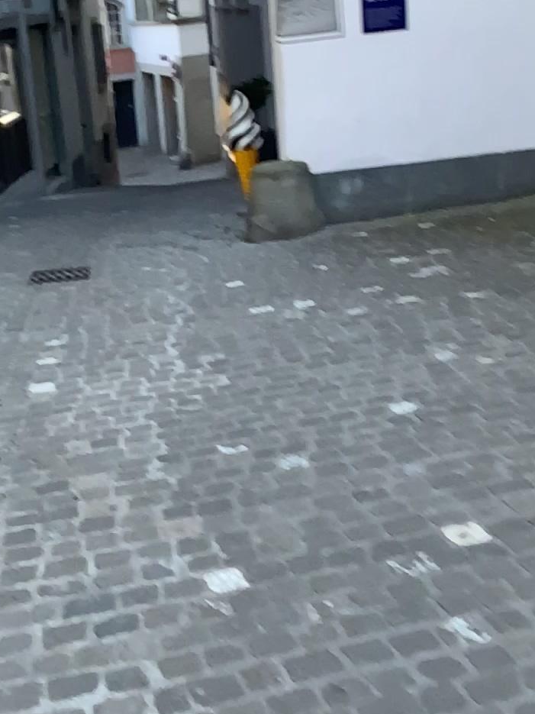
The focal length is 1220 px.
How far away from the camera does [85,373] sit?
4809mm

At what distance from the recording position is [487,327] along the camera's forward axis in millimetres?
4776

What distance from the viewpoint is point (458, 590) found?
2.73 meters

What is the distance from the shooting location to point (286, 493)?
339cm

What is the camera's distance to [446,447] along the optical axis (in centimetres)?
358

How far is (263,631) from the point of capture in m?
2.66

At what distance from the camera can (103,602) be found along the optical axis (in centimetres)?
289

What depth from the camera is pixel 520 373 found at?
13.7 ft
